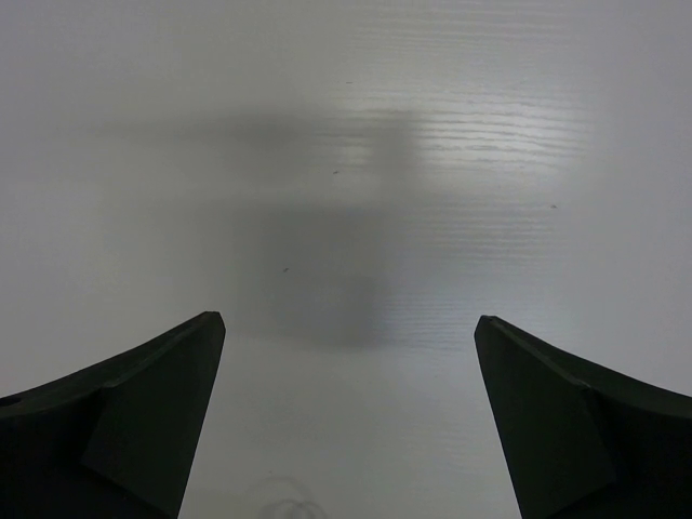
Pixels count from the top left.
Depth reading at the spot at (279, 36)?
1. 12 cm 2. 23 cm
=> 2. 23 cm
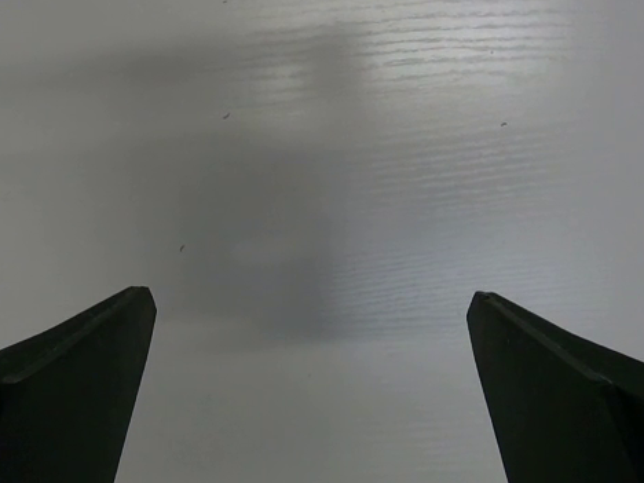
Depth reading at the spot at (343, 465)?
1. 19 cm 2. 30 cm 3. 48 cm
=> 2. 30 cm
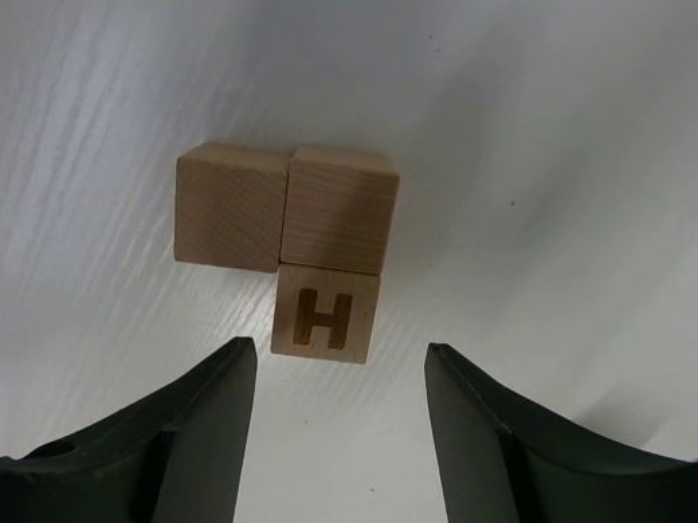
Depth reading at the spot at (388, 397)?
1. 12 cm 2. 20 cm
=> 2. 20 cm
